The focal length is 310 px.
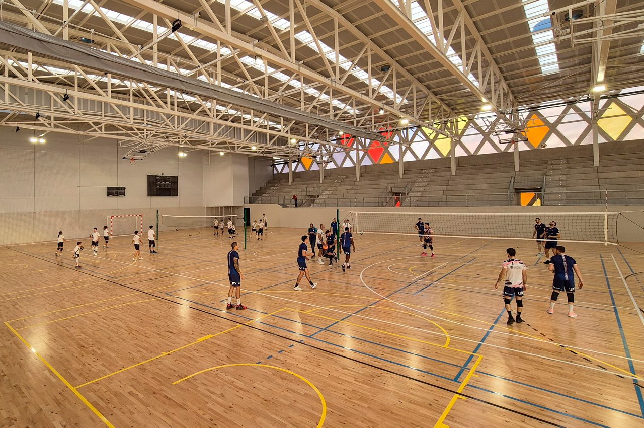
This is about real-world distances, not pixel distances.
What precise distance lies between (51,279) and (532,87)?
29.7m

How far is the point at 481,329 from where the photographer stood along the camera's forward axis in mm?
7254

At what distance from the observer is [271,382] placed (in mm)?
5230

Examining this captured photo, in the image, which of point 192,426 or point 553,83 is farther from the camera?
point 553,83

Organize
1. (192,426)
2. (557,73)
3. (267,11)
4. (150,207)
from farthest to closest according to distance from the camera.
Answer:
(150,207), (557,73), (267,11), (192,426)

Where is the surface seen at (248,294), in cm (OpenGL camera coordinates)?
(-244, -268, -1041)

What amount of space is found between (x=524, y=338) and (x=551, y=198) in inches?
830

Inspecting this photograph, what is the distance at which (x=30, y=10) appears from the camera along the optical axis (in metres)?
11.4

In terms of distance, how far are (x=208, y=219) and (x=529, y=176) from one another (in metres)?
34.4

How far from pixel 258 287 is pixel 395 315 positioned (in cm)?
527

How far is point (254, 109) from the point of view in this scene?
1342 cm

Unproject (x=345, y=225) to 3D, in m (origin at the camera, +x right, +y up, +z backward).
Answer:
(1.10, -0.54, -14.40)

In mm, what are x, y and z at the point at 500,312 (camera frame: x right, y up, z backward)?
(4716, -2607, -8273)

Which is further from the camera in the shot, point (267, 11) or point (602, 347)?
point (267, 11)

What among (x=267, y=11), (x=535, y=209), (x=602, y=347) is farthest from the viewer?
(x=535, y=209)

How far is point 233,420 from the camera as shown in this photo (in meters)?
4.33

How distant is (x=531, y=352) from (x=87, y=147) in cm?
3465

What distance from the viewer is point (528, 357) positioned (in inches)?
233

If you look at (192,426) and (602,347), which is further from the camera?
(602,347)

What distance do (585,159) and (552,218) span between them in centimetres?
849

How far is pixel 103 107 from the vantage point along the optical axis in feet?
63.1

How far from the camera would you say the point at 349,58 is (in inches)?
642

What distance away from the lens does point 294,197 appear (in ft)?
121
